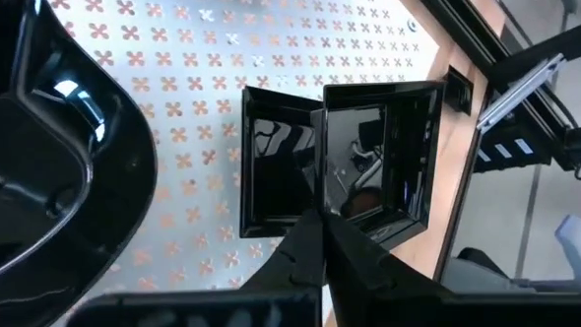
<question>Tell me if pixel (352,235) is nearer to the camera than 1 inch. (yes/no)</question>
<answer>no</answer>
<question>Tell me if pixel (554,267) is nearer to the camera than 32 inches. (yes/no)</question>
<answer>no</answer>
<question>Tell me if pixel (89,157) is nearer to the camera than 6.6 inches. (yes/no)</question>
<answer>yes</answer>
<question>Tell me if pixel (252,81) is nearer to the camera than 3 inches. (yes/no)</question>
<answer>no</answer>
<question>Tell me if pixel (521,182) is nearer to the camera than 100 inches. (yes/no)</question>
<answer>yes</answer>
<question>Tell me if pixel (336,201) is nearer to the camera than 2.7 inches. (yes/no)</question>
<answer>no</answer>
